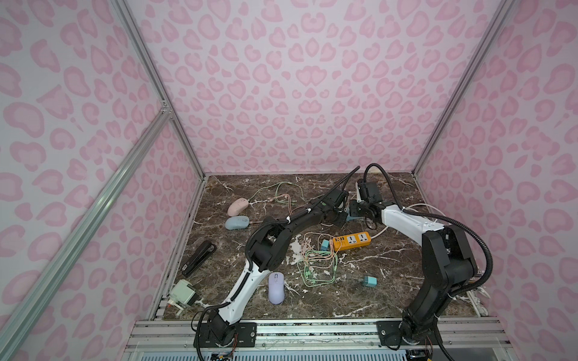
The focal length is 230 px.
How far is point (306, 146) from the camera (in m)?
1.149
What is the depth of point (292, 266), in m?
0.907
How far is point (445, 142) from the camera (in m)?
1.040
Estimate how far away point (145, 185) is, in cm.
84.9
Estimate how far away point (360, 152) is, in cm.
117.9
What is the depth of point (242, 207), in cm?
106.9
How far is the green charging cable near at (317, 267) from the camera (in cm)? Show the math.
Edge pixels: (297, 267), (337, 267)
Real span ≈ 15.9 cm
Apparent span = 337 − 297 = 40 px
Distance from the camera = focal length × real span ÷ apparent span = 230 × 15.9 ÷ 40 = 91.4 cm
